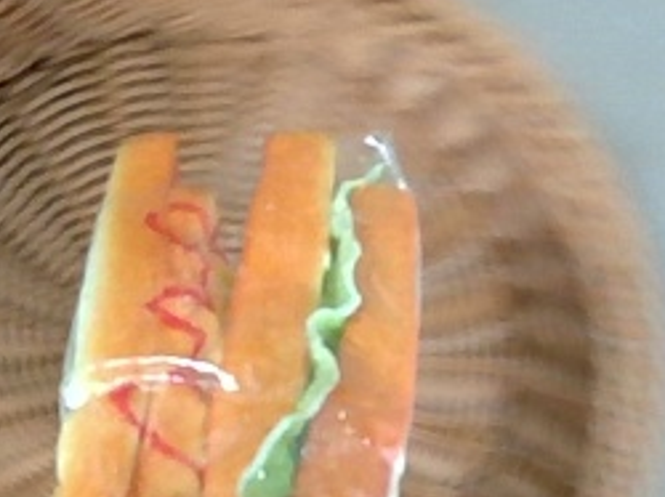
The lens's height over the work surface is 342 millimeters.
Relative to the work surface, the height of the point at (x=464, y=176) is 21 millimeters.
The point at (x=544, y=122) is 59 millimeters above the work surface.
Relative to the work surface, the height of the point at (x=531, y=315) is 25 millimeters.
